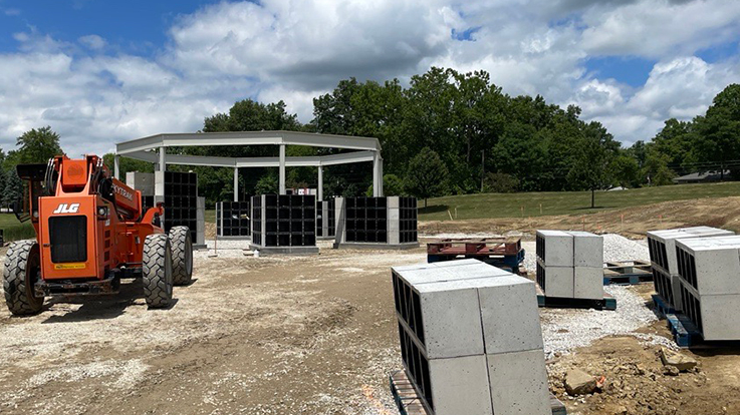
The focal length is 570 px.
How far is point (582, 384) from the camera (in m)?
6.520
